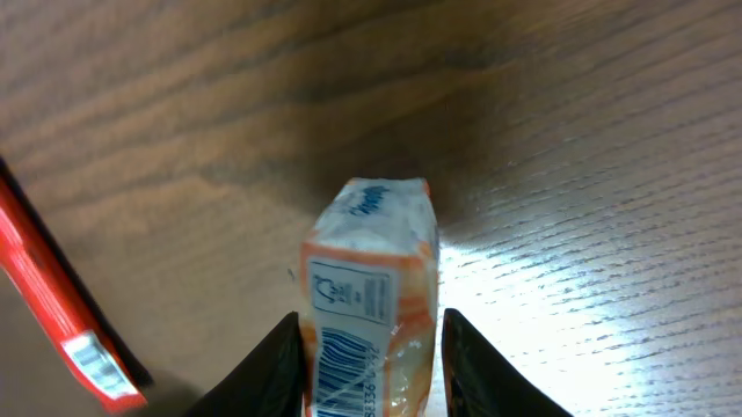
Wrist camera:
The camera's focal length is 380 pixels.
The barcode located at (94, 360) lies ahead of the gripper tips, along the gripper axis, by 4.5 centimeters.
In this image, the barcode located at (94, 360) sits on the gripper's left.
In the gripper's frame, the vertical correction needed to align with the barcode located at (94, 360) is 5.5 centimeters down.
